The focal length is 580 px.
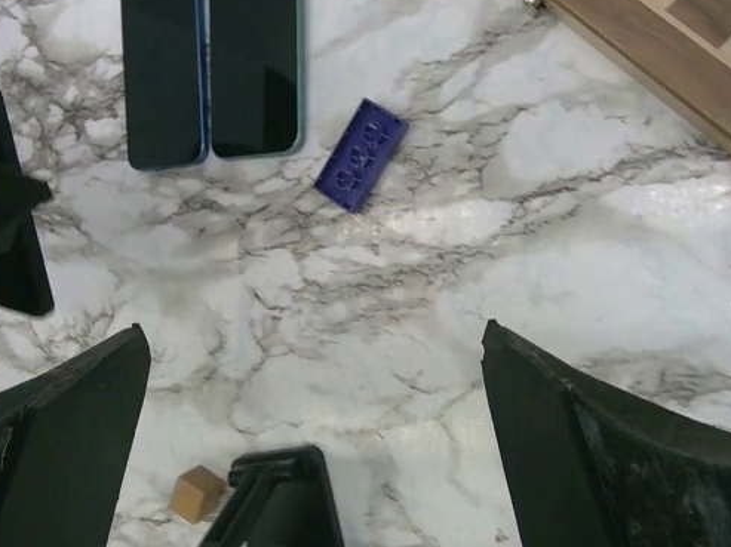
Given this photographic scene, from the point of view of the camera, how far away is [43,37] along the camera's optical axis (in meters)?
0.46

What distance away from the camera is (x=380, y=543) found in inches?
14.53

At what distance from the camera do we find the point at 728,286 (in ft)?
0.97

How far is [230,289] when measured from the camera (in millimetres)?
404

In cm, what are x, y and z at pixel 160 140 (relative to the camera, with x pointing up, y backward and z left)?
(9.7, -41.2, 14.8)

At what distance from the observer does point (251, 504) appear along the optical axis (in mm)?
342

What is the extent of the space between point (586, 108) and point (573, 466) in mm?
268

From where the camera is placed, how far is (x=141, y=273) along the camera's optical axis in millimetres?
432

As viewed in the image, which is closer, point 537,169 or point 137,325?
point 537,169

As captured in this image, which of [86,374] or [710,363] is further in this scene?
[710,363]

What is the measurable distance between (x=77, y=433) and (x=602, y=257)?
0.920 ft

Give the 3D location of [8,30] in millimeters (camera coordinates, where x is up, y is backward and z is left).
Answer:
(209, -479, 308)

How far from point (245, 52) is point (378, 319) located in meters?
0.20

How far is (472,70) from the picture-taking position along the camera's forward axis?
339mm

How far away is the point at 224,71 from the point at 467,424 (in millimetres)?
278

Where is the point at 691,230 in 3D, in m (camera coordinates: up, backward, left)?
(0.022, -0.302, -0.166)

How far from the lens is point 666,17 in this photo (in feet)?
0.92

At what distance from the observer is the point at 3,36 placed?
0.48 meters

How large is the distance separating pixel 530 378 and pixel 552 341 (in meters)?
0.23

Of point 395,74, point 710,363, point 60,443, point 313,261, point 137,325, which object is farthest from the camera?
point 137,325

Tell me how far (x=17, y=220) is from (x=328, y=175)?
180mm

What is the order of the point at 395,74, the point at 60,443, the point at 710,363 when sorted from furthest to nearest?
the point at 395,74, the point at 710,363, the point at 60,443
